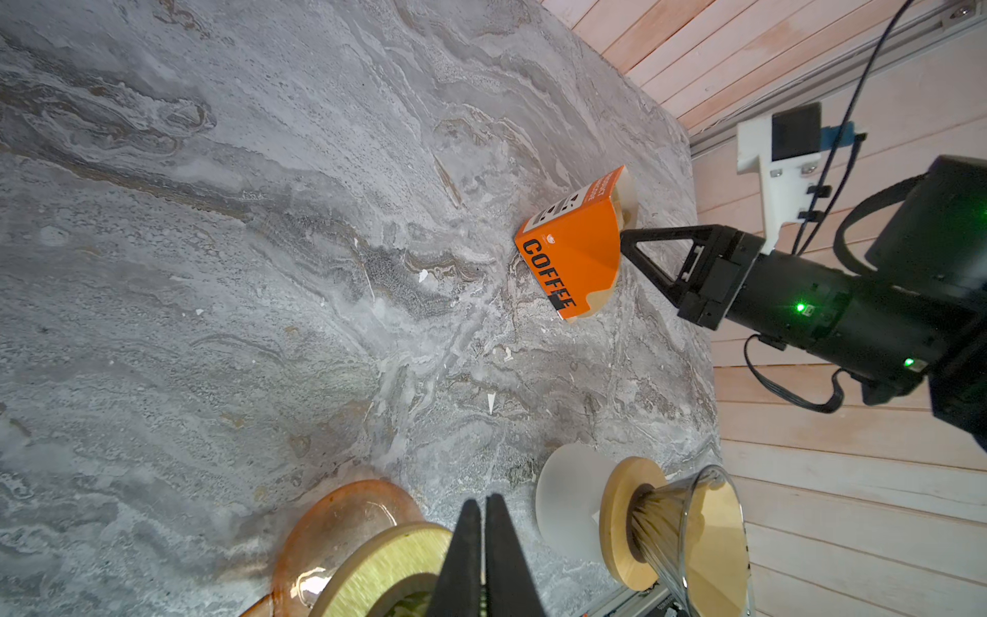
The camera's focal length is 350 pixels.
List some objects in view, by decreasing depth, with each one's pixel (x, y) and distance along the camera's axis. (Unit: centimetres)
- round wooden lid: [632, 473], 30.5 cm
- round wooden lid: [403, 560], 17.4 cm

